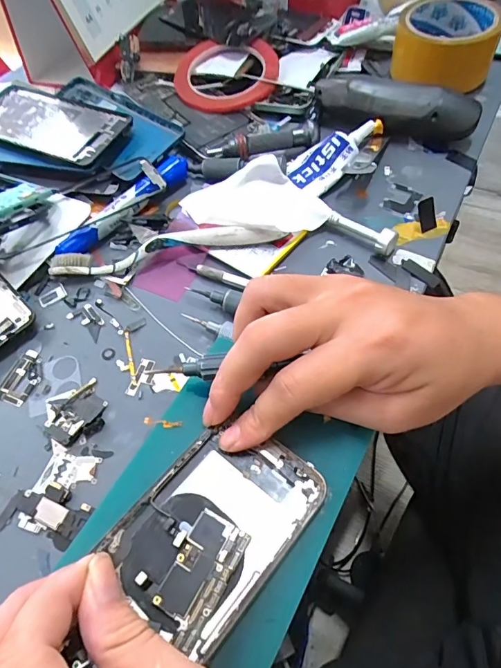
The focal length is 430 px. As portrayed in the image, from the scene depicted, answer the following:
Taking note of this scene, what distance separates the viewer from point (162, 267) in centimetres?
33.2

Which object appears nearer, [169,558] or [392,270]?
[169,558]

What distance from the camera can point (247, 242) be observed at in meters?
0.32

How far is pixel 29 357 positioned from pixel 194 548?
0.571ft

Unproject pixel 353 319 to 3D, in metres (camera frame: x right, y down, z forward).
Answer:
(0.048, -0.007, 0.200)

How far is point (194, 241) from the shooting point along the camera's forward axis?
0.32m

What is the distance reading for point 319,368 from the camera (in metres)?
0.20

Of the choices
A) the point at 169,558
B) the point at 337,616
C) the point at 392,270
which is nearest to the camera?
the point at 169,558

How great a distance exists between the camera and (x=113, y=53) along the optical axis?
0.48m

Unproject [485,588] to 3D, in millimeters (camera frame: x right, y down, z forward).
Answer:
(238, 257, 431)

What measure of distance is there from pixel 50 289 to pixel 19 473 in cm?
13.9

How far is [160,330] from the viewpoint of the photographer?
29.4cm

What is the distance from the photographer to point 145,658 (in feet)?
0.51

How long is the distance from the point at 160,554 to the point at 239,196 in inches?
10.70

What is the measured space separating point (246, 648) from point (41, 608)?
0.09m

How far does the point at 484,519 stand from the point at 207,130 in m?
0.50

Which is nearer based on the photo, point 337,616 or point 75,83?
point 75,83

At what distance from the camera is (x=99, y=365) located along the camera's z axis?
28.3 cm

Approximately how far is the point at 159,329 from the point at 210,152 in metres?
0.19

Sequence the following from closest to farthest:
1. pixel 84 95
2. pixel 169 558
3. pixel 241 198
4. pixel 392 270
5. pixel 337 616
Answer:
1. pixel 169 558
2. pixel 392 270
3. pixel 241 198
4. pixel 84 95
5. pixel 337 616

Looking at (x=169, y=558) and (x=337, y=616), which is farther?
(x=337, y=616)

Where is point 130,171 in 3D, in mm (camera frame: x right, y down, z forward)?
(-106, -144, 377)

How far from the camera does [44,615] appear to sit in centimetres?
14.8
